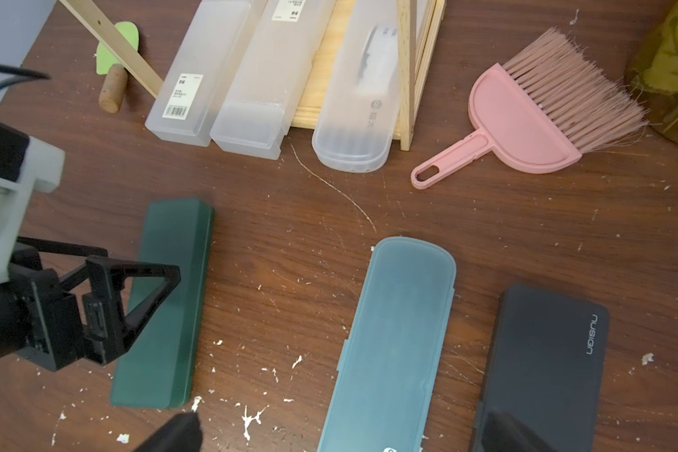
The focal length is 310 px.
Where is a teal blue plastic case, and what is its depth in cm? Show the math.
Pixel: (390, 357)
Edges: (339, 373), (431, 395)
Apparent size = √((431 − 339)² + (395 − 373)²) = 95 px
Actual size ≈ 7.5 cm
Distance from the camera = focal length × actual size ÷ apparent size = 310 × 7.5 ÷ 95 = 24.5 cm
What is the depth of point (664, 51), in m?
0.25
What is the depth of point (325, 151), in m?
0.30
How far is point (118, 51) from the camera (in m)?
0.33
